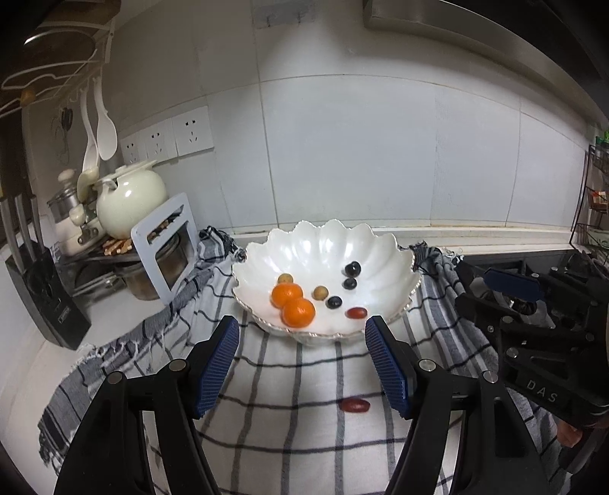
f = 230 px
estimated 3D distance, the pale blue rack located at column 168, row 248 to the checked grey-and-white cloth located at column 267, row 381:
30 centimetres
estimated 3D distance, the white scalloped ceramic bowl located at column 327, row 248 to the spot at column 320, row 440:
34 centimetres
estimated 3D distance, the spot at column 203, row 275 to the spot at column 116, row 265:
18 centimetres
